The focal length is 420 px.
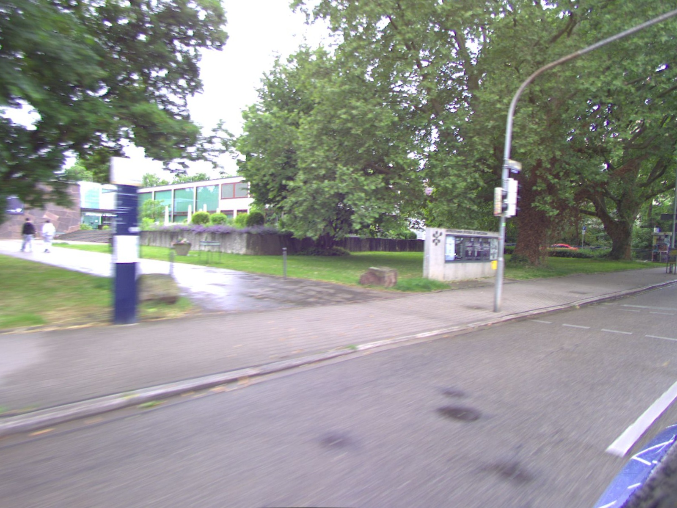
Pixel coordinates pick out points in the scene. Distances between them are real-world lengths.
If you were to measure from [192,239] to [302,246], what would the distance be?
8.32 metres

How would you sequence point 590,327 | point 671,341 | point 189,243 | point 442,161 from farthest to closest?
point 189,243, point 442,161, point 590,327, point 671,341

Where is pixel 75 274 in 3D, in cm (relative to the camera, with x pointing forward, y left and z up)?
(1118, 730, -56)

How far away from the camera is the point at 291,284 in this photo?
12.6m

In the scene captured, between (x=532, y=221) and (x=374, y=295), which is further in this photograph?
(x=532, y=221)

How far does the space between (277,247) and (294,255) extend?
3.39 metres

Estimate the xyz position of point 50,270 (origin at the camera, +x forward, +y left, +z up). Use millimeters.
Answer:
(11974, 8593, -477)

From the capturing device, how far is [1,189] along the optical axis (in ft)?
32.6

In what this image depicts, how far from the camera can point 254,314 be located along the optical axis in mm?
7911

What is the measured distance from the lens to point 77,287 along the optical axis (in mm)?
8849

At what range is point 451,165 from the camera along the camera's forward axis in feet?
56.6

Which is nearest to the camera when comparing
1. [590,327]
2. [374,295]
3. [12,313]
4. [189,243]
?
[12,313]

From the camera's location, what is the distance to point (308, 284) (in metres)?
12.9

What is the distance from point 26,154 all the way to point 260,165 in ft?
40.3

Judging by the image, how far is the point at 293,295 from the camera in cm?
1049

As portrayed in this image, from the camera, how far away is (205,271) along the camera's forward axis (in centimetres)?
1537

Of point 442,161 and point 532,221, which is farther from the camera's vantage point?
point 532,221

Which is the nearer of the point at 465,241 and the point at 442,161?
the point at 465,241

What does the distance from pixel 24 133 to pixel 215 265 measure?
931 cm

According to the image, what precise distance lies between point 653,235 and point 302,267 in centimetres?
4757

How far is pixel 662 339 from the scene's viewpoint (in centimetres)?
766

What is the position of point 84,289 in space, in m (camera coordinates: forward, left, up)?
(8.68, 5.46, -0.75)

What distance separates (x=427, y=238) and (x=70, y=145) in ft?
38.3
